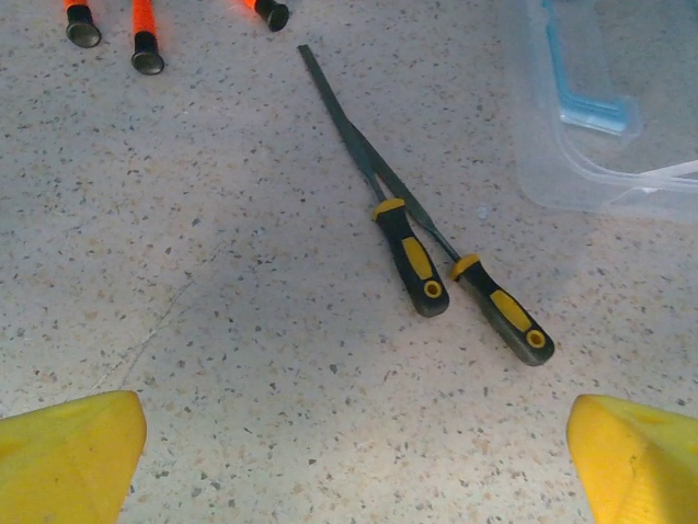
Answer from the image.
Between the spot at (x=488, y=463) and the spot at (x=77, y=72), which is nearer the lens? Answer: spot at (x=488, y=463)
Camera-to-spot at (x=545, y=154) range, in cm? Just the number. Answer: 25.2
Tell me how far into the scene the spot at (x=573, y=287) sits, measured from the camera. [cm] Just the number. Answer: 22.6
